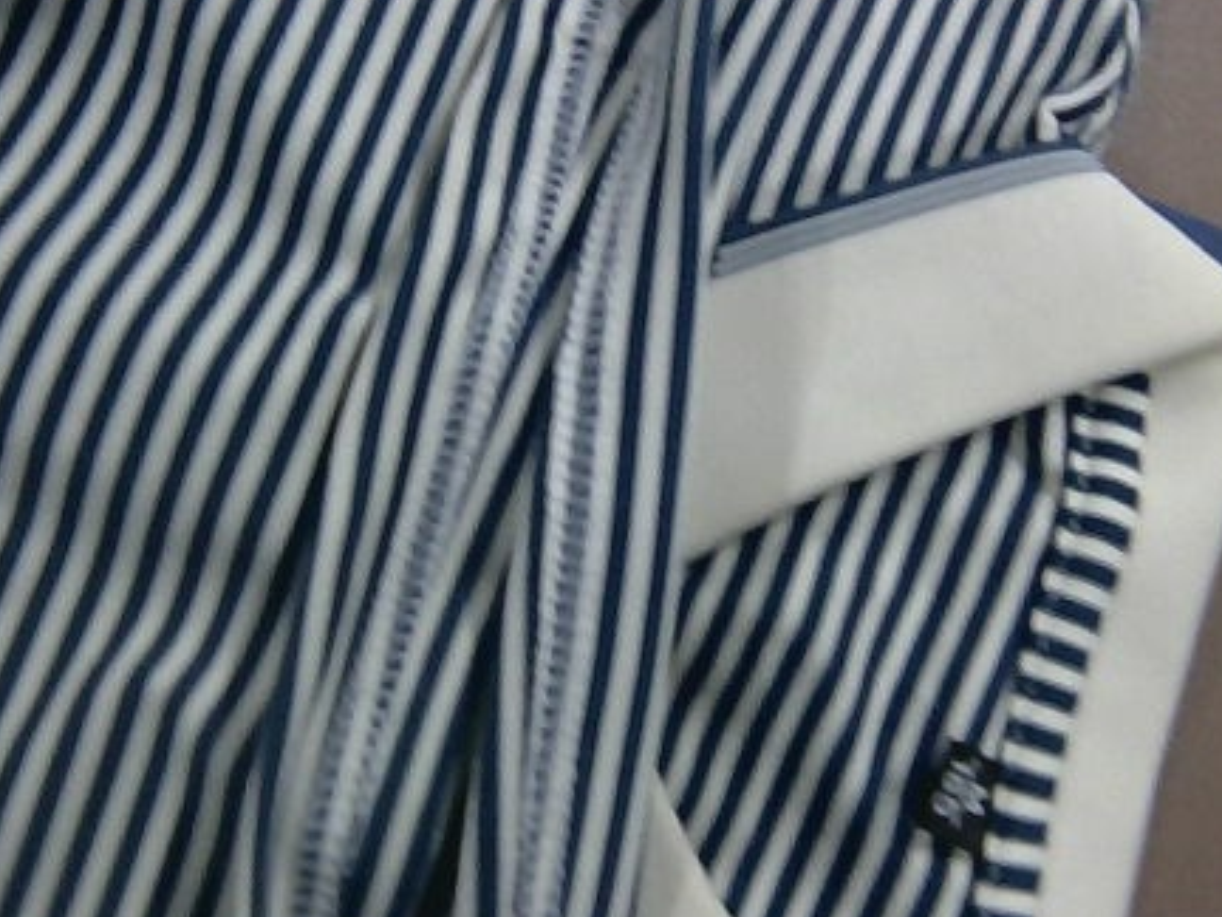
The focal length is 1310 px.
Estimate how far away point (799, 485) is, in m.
0.195
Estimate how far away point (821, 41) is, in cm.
21.0
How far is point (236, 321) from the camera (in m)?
0.185
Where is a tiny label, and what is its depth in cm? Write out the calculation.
Pixel: (954, 791)
Opposite edges: (941, 846), (971, 745)
Span in the image = √((971 - 941)² + (846 - 745)²) = 105 px
Real span ≈ 1.5 cm
Depth = focal length · real span / span in the image = 1310 · 1.5 / 105 = 18.7 cm
